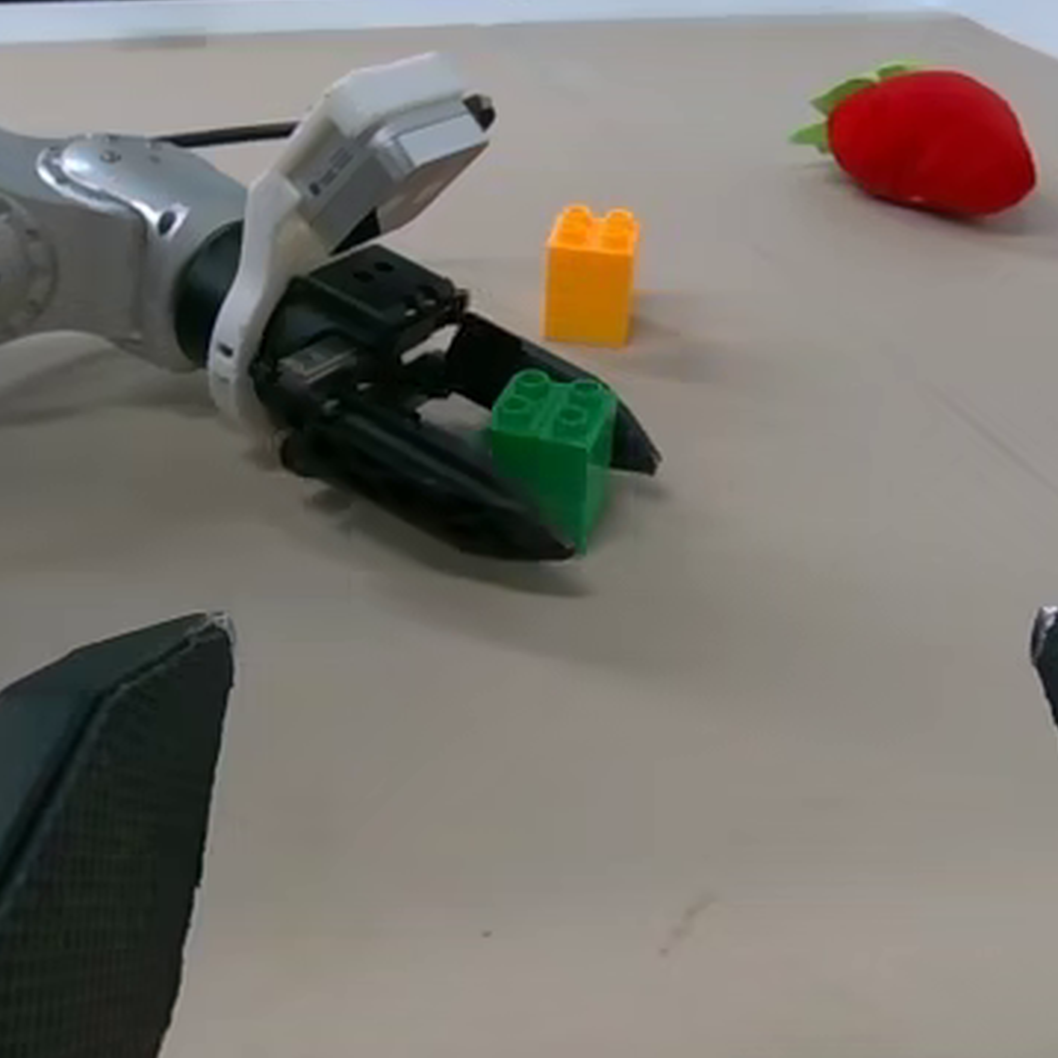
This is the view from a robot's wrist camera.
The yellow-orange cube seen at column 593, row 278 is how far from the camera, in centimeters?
Somewhere near 40.4 centimeters.
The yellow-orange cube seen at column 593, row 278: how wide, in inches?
The yellow-orange cube seen at column 593, row 278: about 1.2 inches.
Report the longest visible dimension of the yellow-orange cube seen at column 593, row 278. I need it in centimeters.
4.7 centimeters.
